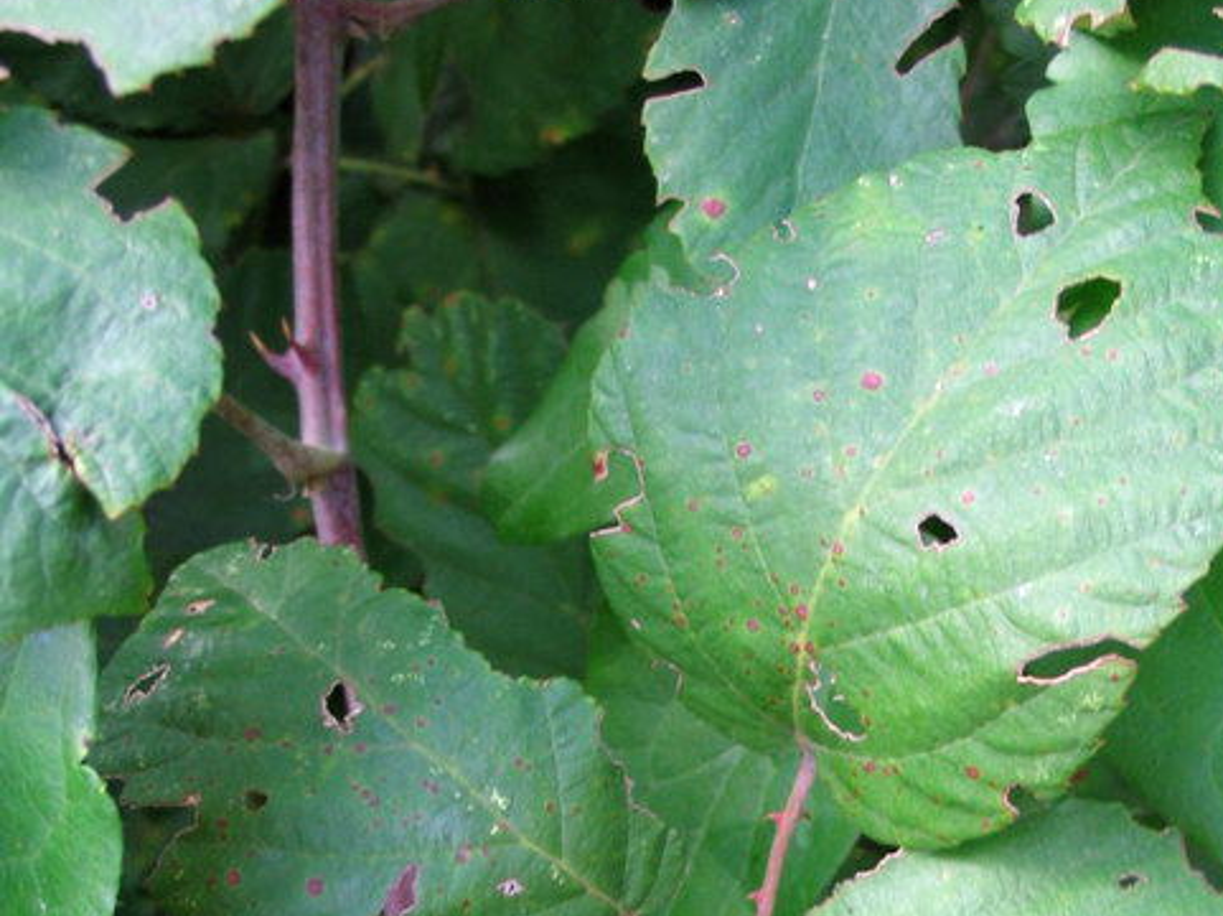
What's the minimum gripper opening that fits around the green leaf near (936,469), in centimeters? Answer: Something like 7.4cm.
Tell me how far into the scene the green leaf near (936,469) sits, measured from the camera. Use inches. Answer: Roughly 10.6in.
